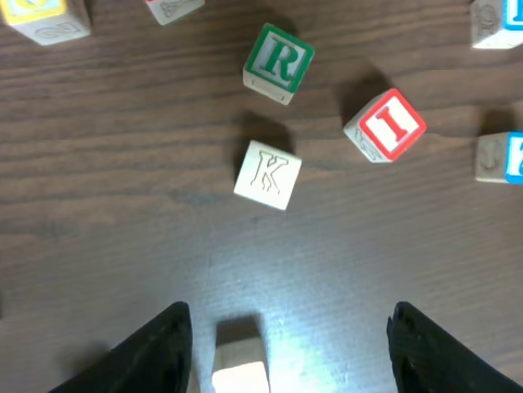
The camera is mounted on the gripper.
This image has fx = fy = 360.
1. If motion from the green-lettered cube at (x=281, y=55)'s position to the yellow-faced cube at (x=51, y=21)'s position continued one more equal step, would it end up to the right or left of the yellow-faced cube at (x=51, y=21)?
left
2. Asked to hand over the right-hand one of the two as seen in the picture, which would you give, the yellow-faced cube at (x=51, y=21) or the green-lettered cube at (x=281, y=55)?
the green-lettered cube
